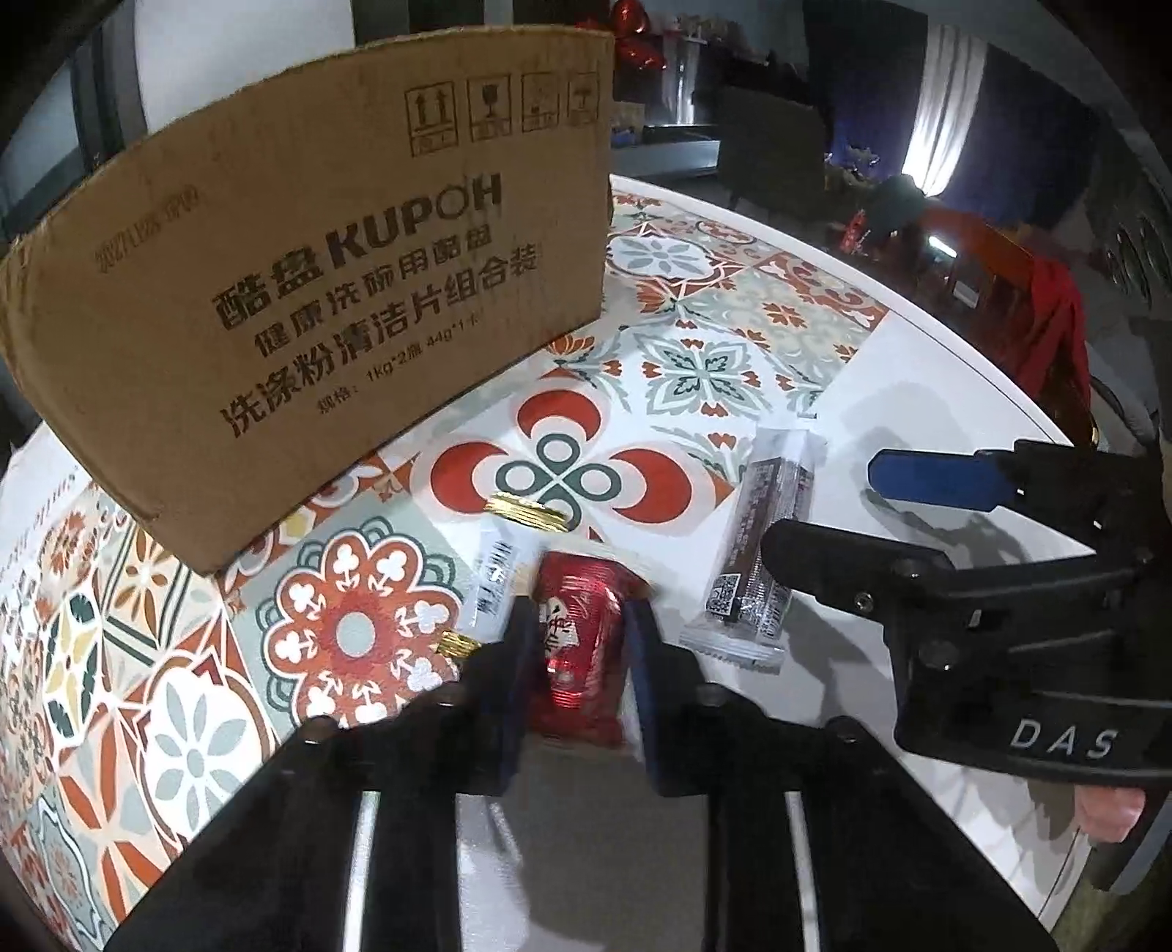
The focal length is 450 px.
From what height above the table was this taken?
The camera is 136 mm above the table.
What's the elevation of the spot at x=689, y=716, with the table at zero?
The spot at x=689, y=716 is 50 mm above the table.
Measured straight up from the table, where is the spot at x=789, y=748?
Measured up from the table, the spot at x=789, y=748 is at 54 mm.
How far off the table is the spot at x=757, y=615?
Relative to the table, the height of the spot at x=757, y=615 is 17 mm.
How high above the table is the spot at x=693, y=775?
The spot at x=693, y=775 is 53 mm above the table.
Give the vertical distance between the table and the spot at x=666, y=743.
Relative to the table, the height of the spot at x=666, y=743 is 51 mm.
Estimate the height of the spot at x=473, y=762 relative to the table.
Measured up from the table, the spot at x=473, y=762 is at 53 mm.
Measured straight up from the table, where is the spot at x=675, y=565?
Relative to the table, the height of the spot at x=675, y=565 is 0 mm.
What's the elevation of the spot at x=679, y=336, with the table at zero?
The spot at x=679, y=336 is 0 mm above the table.
